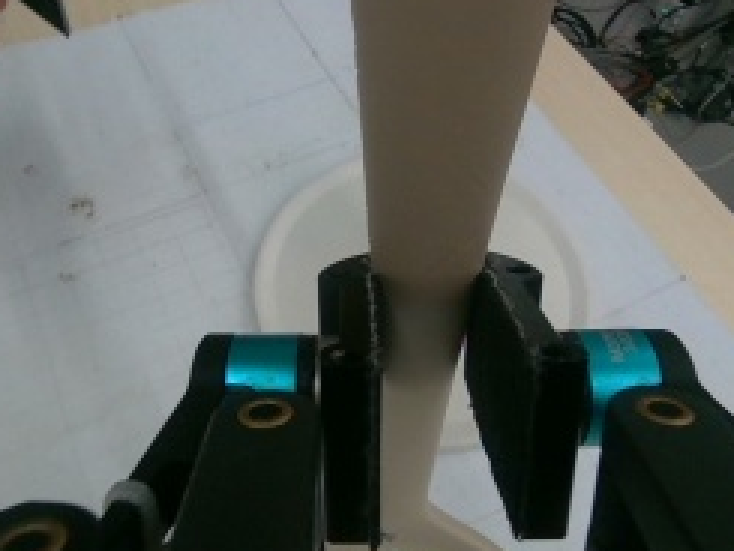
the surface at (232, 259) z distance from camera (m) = 0.415
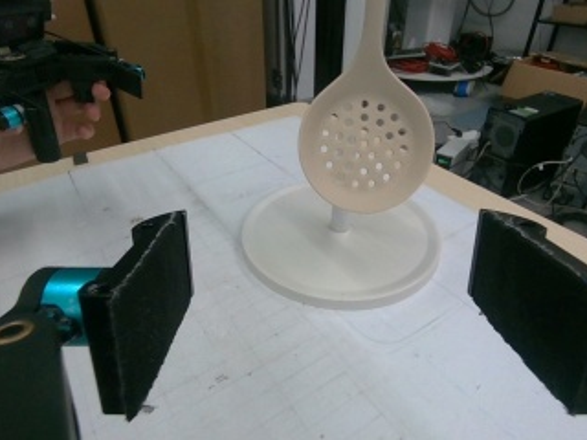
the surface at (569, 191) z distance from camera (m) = 1.583
